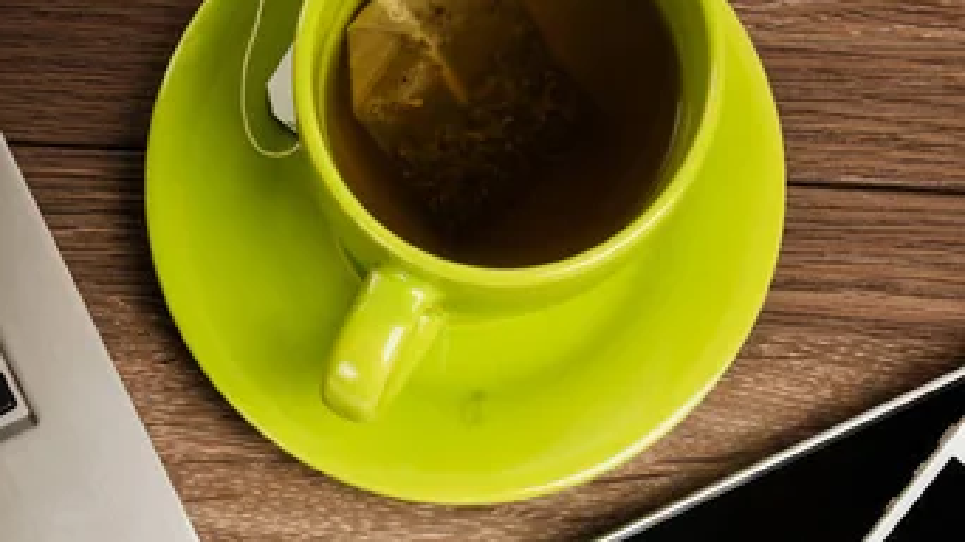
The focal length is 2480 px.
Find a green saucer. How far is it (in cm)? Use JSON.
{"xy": [475, 371], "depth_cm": 58.0}
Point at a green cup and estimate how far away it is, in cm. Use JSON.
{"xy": [407, 269], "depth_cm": 52.2}
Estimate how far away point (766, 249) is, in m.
0.578
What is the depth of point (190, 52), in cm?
58.5
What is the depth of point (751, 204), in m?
0.580
